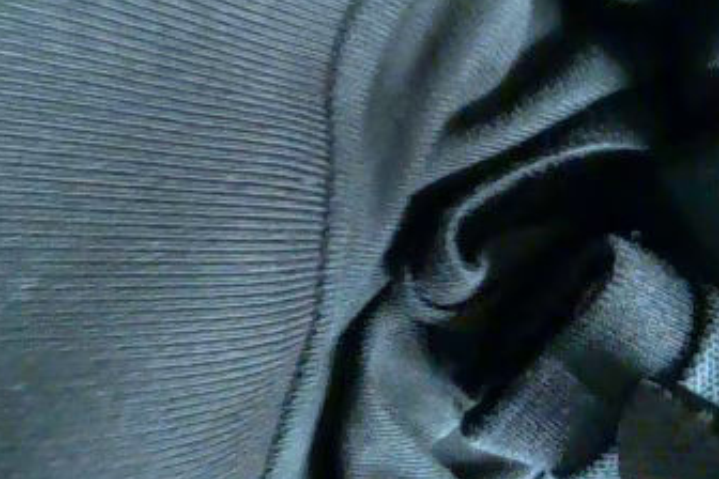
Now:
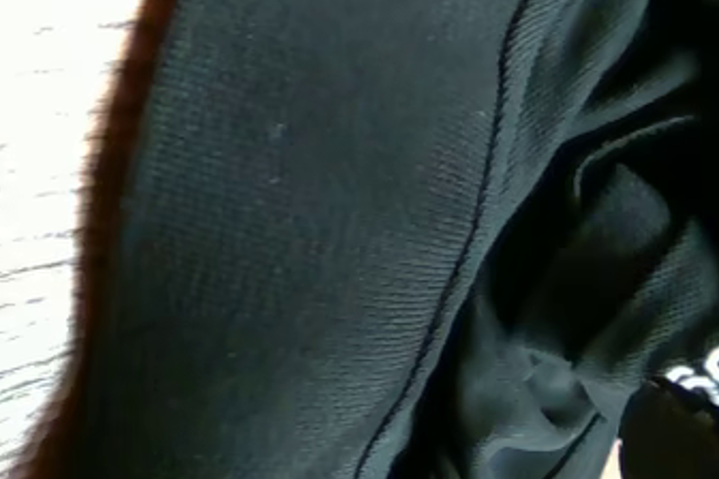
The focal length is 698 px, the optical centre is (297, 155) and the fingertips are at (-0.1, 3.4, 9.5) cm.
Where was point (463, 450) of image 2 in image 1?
out of view
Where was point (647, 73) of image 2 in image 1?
[548, 80]
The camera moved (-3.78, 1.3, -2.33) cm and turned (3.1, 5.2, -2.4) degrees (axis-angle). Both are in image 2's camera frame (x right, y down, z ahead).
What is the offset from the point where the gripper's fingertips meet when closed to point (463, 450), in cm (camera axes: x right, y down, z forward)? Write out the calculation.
Same point in image 1: out of view, so can't triangulate
Depth by eye: about 14.7 cm
Right of the camera = (x - centre x) * depth / focal length = (463 - 297) * 14.7 / 698 = 3.5 cm
Down from the camera = (y - centre y) * depth / focal length = (450 - 155) * 14.7 / 698 = 6.2 cm
Offset = (right, down, depth) - fingertips = (3.5, 6.2, 14.7) - (-0.1, 3.4, 9.5) = (3.6, 2.8, 5.2) cm
Would the fingertips close on that exact spot? no
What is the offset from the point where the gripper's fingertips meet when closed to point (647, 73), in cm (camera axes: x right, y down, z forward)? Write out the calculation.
Same point in image 1: (548, 80)
Lens distortion: small
With the camera's turn undone = (548, 80) rotated by (-3.1, -5.2, 2.4) degrees = (480, 129)
Shift in x = 480 - 647 = -167 px
Pixels from centre = 480 - 297 = 183 px
Depth = (focal length * move right - pixels from centre * move ahead) / shift = (698 * (-3.78) - 183 * (-2.33)) / (-167) = (-2638.44 - (-426.39)) / (-167) = -2212.05 / (-167) = 13.2 cm
Right of the camera = (x - centre x) * depth / focal length = (647 - 297) * 13.2 / 698 = 6.6 cm
Down from the camera = (y - centre y) * depth / focal length = (73 - 155) * 13.2 / 698 = -1.6 cm
Offset = (right, down, depth) - fingertips = (6.6, -1.6, 13.2) - (-0.1, 3.4, 9.5) = (6.7, -5.0, 3.7) cm
Would the fingertips close on that exact spot? no
